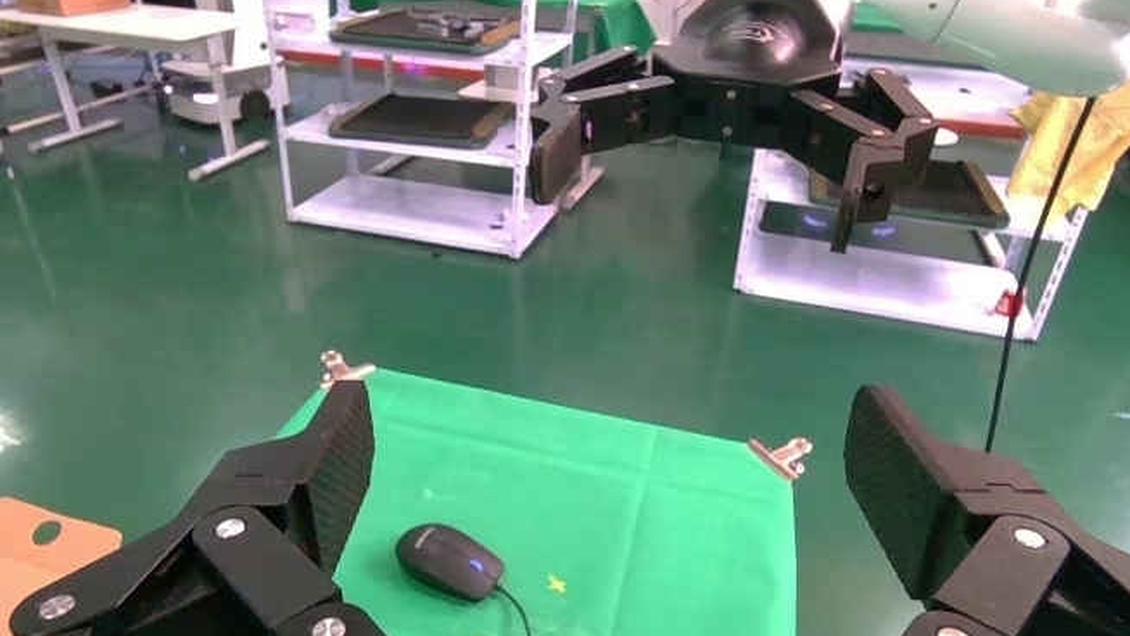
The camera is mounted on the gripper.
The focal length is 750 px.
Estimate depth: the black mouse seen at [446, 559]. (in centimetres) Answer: Roughly 68.6 centimetres
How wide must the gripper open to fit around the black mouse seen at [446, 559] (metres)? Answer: Roughly 0.055 metres
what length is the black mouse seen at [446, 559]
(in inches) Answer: Roughly 3.9 inches
